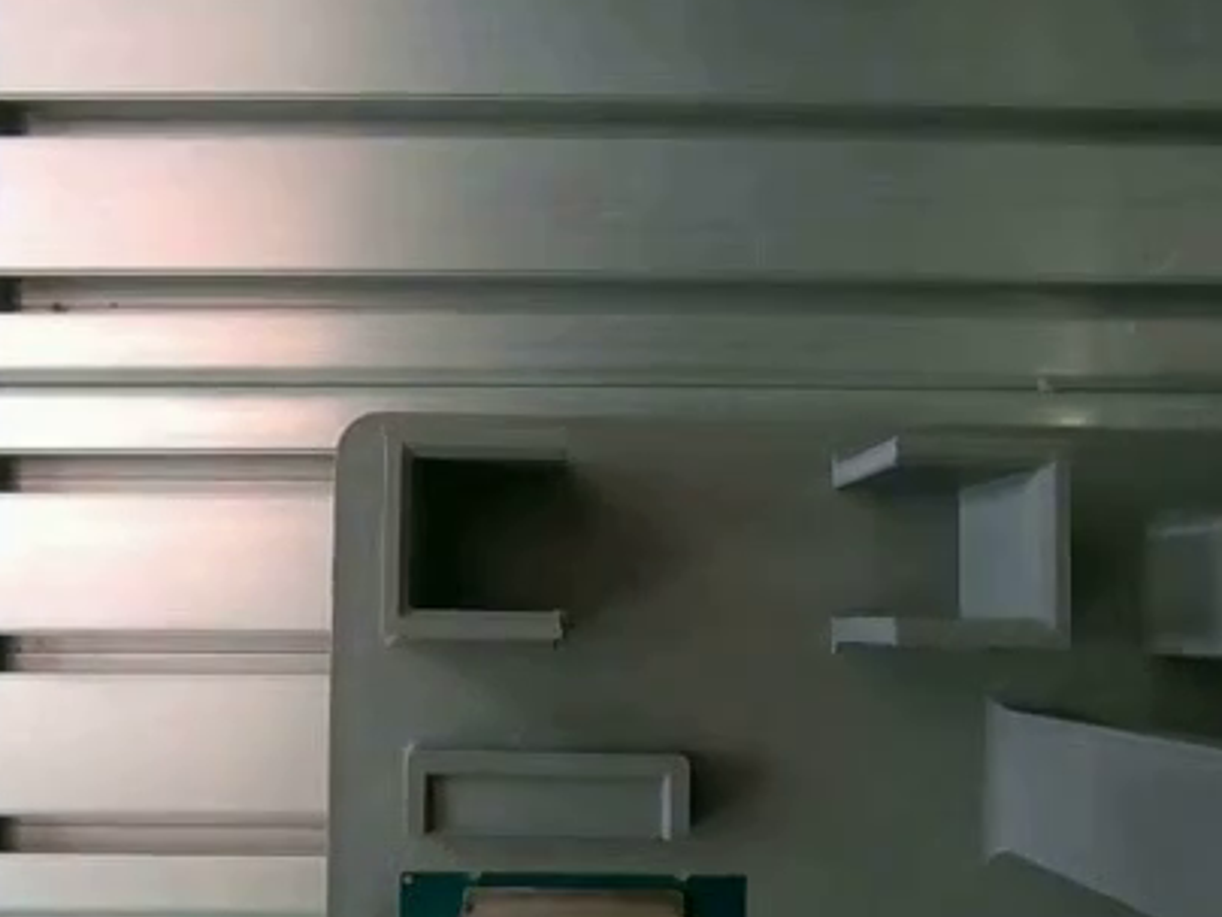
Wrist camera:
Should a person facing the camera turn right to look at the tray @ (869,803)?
no

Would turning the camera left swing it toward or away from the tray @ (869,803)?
away from

